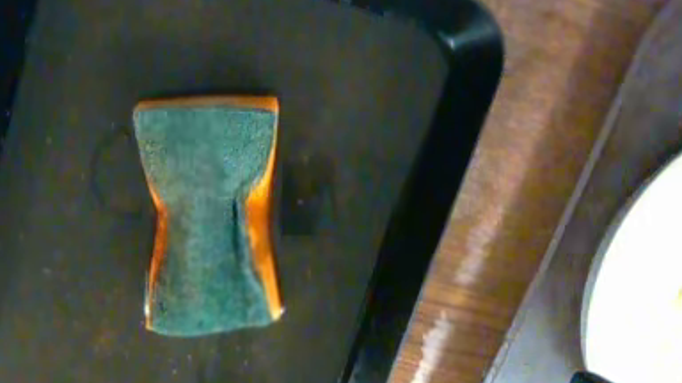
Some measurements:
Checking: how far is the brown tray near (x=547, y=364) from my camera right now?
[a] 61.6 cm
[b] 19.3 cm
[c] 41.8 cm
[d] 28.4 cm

d

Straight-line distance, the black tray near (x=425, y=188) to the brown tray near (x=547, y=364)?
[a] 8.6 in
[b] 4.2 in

b

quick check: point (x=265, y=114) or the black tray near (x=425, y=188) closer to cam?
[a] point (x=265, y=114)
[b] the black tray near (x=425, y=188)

a

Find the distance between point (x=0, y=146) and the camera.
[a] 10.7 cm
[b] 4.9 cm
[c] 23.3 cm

c

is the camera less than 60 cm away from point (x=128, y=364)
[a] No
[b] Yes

b

